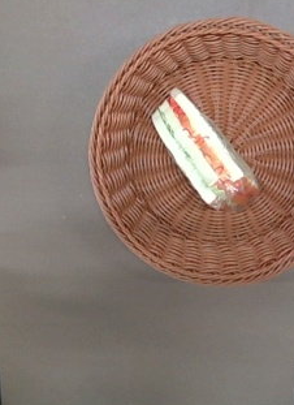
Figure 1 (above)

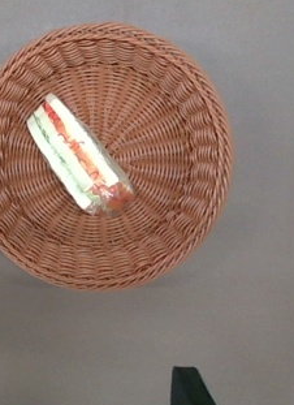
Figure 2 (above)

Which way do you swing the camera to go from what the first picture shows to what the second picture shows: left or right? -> right
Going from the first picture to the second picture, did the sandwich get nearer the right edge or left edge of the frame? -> left edge
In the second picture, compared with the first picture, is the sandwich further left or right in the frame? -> left
